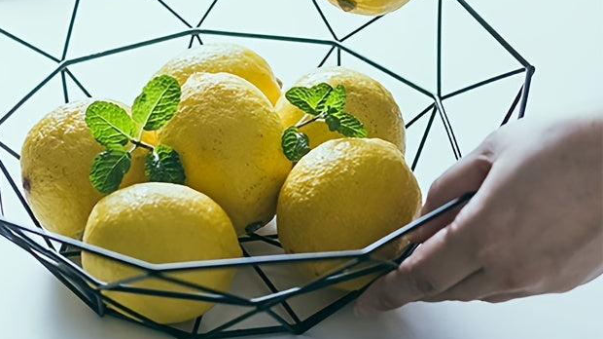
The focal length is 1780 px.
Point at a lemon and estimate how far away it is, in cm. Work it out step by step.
Pixel: (161, 243)
Edges: (88, 221), (233, 270)
Span in the image = sqrt((233 - 88)^2 + (270 - 221)^2) = 153 px
Physical span: about 6.2 cm
Distance from the camera = focal length * physical span / span in the image = 1780 * 6.2 / 153 = 72.1 cm
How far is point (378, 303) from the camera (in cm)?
74.0
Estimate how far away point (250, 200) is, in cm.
75.2
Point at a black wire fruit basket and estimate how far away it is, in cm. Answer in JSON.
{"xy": [148, 26], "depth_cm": 97.7}
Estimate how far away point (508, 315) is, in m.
0.770
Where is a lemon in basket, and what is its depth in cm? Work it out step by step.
Pixel: (230, 145)
Edges: (196, 73), (265, 223)
Span in the image = sqrt((265 - 196)^2 + (223 - 73)^2) = 165 px
Physical span: about 7.0 cm
Distance from the camera = focal length * physical span / span in the image = 1780 * 7.0 / 165 = 75.5 cm
